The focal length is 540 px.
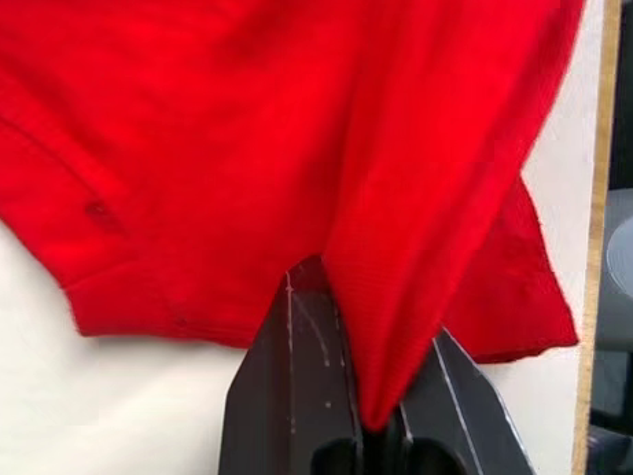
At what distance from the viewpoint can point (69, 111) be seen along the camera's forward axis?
0.345ft

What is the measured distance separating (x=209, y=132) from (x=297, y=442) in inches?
2.77

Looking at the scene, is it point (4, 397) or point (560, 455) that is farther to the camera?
point (560, 455)

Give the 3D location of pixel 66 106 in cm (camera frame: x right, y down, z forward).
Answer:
(-5.0, -2.6, 10.5)

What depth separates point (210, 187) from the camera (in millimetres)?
106

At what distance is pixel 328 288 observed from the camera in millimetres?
72

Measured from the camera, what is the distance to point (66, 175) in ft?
0.335

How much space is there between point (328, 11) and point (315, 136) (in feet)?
0.096

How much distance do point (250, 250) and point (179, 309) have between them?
17 mm

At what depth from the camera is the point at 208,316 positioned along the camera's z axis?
101 mm

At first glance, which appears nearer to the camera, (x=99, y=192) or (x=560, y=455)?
(x=99, y=192)

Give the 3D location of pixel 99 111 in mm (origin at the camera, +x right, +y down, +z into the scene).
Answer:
(-44, -26, 106)

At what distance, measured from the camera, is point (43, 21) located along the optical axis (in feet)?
0.348

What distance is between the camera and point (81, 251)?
0.099 m

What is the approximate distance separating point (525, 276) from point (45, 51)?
11.6 centimetres

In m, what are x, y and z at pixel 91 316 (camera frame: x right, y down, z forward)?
(-0.042, 0.015, 0.097)

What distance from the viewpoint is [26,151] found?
10.1 cm

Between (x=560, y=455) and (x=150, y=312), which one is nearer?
(x=150, y=312)

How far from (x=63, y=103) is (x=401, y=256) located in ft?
0.256

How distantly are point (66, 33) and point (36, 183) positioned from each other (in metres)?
0.033

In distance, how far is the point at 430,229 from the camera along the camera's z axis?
6.5 cm
